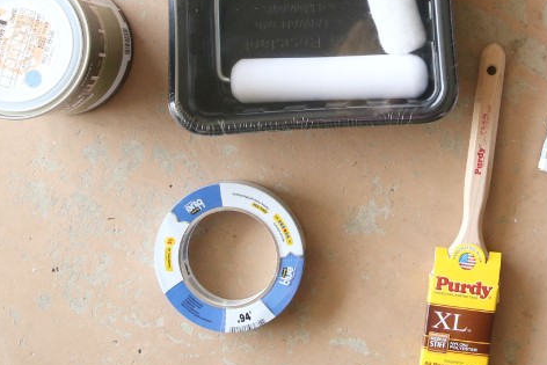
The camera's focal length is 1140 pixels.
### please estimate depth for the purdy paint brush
Close to 91.1 centimetres.

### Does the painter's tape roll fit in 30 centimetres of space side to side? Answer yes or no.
Yes

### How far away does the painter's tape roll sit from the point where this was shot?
Depth: 90.4 centimetres.

